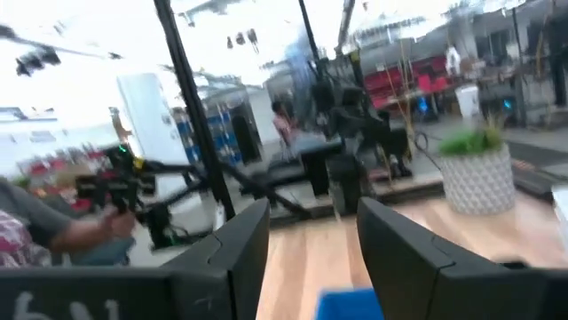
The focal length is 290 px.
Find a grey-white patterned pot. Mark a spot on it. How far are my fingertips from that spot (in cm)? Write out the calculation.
Where the fingertips would meet: at (312, 210), depth ~ 10.9 cm
Grey-white patterned pot: at (477, 174), depth ~ 59.2 cm
Ahead = object depth - fingertip depth = 59.2 - 10.9 = 48.3 cm
Right of the fingertips ~ 39.1 cm
Down from the fingertips ~ 0.9 cm
Total distance = sqrt(ahead**2 + right**2 + down**2) = sqrt(48.3**2 + 39.1**2 + 0.9**2) = 62.1 cm
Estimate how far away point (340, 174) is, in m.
0.744
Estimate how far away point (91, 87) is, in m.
3.128
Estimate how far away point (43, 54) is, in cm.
297.6
